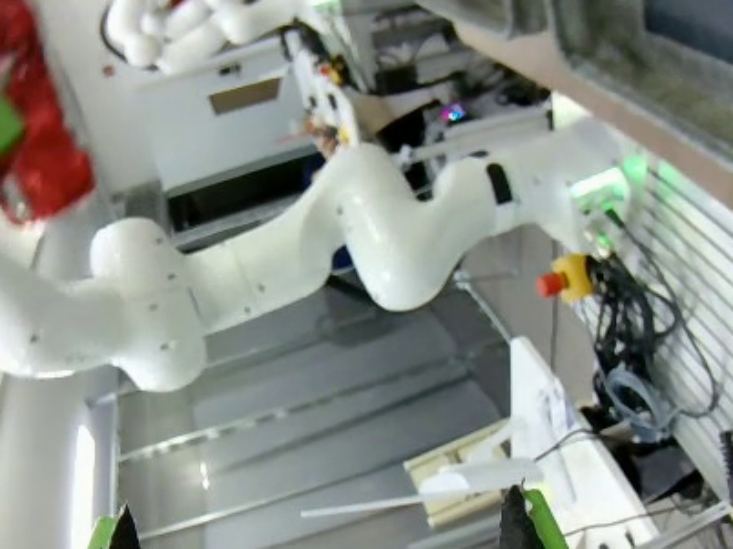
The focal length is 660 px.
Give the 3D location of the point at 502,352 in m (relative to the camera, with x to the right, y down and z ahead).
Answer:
(0.880, 0.491, 4.230)

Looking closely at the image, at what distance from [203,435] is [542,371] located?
9.844 ft

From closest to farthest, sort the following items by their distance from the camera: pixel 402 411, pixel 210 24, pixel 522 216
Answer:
pixel 522 216 → pixel 210 24 → pixel 402 411

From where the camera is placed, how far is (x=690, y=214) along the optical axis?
2.489 feet

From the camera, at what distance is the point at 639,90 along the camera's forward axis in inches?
18.69

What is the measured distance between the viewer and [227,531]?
3.22 m

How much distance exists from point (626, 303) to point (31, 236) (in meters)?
3.82

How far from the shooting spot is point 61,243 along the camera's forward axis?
439.7cm

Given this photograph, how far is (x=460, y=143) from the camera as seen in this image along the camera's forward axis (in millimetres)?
2658

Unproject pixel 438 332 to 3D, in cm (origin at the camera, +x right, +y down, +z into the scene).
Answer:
(48.8, 38.6, 447.1)

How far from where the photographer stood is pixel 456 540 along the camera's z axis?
3.15 meters

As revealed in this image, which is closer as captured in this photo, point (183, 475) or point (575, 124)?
point (575, 124)

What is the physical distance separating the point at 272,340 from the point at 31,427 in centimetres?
185.2

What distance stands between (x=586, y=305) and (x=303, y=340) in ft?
11.37

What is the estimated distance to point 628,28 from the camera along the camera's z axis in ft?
1.71

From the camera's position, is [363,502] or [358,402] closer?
[363,502]

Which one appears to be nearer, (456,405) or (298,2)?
(298,2)

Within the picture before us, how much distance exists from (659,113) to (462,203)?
41.9 centimetres

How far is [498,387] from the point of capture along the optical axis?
13.244ft

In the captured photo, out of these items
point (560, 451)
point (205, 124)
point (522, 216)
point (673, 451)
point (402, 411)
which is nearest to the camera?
point (522, 216)

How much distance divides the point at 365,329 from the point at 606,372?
3.54m

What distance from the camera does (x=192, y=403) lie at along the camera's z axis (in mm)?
3950

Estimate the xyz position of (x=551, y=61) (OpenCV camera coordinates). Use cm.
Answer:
(21.1, -24.3, 71.4)
